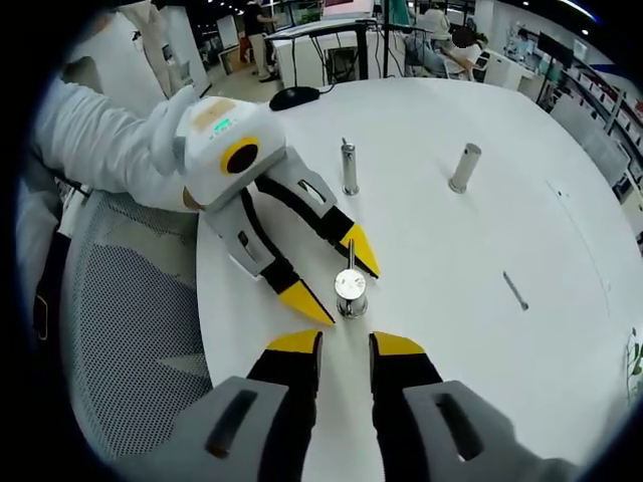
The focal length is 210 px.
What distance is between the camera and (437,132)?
0.968 ft

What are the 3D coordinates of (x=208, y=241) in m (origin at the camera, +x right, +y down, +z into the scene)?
(-0.159, 0.000, 0.230)

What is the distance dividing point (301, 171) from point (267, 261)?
0.074 metres

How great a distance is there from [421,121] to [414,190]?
0.599 feet

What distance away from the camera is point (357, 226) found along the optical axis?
16.9 centimetres

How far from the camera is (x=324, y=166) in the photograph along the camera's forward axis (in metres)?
0.270

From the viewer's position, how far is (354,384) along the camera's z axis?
147 mm

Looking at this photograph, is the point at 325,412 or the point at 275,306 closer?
the point at 325,412

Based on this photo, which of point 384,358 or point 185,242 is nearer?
point 384,358

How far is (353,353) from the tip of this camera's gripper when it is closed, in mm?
49

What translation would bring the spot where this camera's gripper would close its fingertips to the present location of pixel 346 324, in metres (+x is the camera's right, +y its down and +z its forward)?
(0.005, 0.010, 0.048)

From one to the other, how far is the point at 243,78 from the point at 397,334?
4.523 metres

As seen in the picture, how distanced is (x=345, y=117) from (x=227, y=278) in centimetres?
31.6

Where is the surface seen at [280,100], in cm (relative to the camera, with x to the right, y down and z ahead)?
(-11.5, -29.2, 35.9)

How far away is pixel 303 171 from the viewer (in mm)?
159

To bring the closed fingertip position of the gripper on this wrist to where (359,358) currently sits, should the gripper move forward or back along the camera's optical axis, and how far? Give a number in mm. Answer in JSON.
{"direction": "forward", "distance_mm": 32}

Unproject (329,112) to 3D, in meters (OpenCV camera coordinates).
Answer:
(-0.013, -0.240, 0.344)

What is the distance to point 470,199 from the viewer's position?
224mm

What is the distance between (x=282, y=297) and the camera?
151 mm

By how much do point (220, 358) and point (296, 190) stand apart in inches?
6.95

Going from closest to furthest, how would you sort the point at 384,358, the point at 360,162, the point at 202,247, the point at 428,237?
the point at 384,358, the point at 428,237, the point at 202,247, the point at 360,162

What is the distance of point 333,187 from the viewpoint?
249mm

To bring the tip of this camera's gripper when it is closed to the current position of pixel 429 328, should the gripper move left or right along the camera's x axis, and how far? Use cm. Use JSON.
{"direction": "right", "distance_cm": 7.8}

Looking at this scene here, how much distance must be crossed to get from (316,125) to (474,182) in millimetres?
267

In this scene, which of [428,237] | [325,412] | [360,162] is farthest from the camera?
[360,162]

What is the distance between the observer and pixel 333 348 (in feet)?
0.537
